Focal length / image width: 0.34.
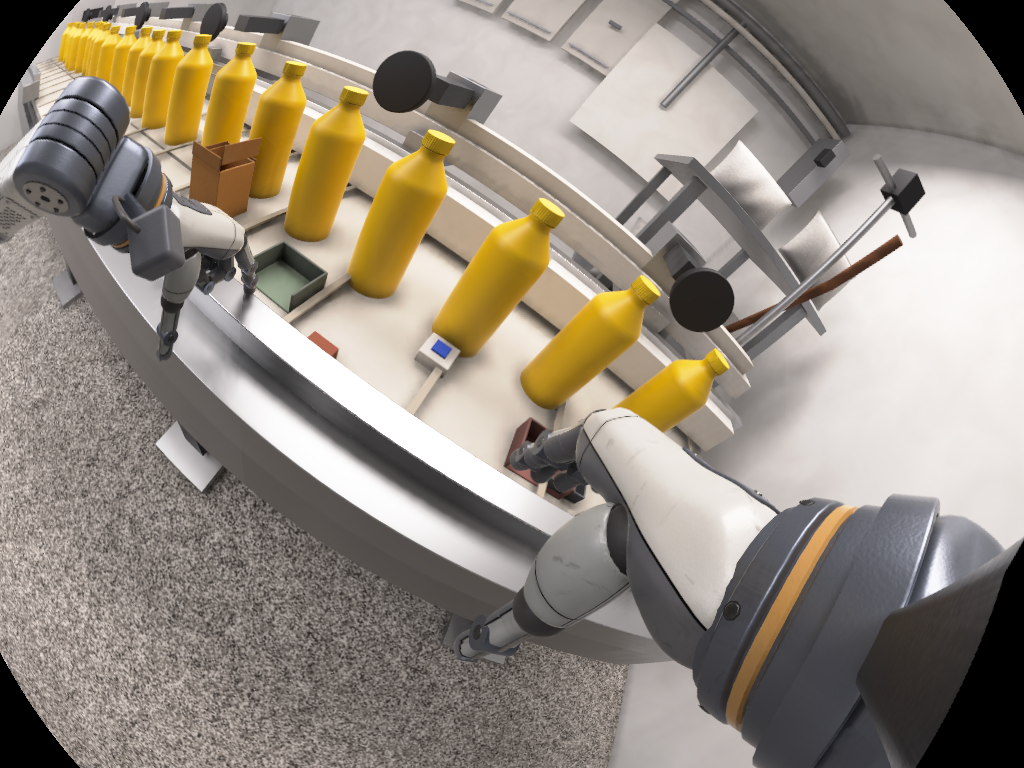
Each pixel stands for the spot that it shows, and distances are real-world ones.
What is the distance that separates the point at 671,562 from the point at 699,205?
146.58 inches

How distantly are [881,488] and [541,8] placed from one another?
4.084m

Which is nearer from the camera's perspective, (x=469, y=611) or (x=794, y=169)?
(x=469, y=611)

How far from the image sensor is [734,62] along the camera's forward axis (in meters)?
1.733

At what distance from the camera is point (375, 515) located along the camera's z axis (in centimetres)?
29.2

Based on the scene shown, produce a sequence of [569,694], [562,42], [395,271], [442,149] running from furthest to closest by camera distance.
1. [562,42]
2. [569,694]
3. [395,271]
4. [442,149]

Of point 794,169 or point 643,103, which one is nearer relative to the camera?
point 794,169

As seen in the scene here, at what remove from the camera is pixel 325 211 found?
55.2 centimetres

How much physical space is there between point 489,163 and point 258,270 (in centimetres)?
62.5

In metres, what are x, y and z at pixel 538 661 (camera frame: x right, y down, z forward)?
(0.108, 1.128, 1.101)

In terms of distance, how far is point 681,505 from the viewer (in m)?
0.073

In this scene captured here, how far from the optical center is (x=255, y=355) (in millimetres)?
290

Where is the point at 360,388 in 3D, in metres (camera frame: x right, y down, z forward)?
(-0.147, 0.004, 0.316)

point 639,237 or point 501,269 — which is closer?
point 501,269

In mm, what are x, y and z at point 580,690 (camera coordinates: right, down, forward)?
(298, 1335, 1084)

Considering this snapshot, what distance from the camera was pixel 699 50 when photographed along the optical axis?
5.852 feet

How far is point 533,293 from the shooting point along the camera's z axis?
2.784 ft

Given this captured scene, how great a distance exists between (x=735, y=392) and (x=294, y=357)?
119.6cm

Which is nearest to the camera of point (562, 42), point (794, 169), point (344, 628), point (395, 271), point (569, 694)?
point (395, 271)

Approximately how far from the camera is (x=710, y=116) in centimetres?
208.4

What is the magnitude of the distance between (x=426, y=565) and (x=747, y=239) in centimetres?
170.5

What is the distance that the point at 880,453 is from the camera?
815 mm

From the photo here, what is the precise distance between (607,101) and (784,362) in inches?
101.65
